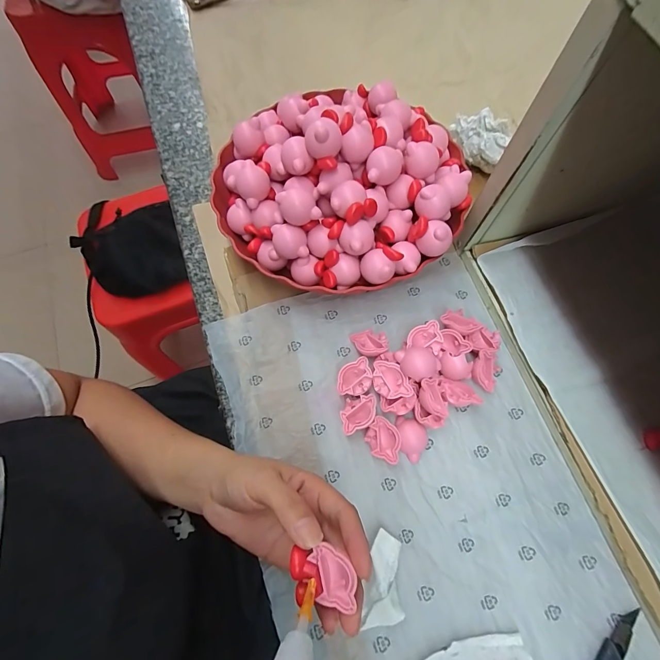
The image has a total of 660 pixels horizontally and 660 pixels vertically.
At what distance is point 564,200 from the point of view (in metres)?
0.301

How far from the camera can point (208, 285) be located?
0.351 meters

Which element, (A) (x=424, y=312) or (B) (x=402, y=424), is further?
(A) (x=424, y=312)

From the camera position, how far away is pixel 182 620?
24.9 centimetres

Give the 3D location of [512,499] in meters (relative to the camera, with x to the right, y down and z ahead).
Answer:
(0.145, 0.135, 0.274)

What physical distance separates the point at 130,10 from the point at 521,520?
0.802 metres

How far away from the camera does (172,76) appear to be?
1.513 feet

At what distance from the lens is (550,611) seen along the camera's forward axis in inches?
9.83

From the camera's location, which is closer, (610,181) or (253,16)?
(610,181)

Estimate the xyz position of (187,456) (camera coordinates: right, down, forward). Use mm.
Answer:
(-110, 97, 265)

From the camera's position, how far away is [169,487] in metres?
0.262

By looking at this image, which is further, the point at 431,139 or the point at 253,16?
the point at 253,16

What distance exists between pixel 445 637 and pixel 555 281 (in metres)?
0.300

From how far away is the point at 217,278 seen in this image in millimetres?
352

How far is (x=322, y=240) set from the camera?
29.1 cm

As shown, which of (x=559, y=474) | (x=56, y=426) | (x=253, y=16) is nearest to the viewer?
(x=56, y=426)

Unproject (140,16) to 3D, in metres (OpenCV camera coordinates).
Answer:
(-0.279, -0.461, 0.507)

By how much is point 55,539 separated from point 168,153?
0.398 meters

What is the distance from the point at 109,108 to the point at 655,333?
6.957ft

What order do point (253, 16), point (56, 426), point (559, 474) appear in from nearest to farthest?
point (56, 426)
point (559, 474)
point (253, 16)

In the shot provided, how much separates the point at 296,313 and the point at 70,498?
0.208 meters

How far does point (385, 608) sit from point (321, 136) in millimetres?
342

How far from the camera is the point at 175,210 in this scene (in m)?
0.383
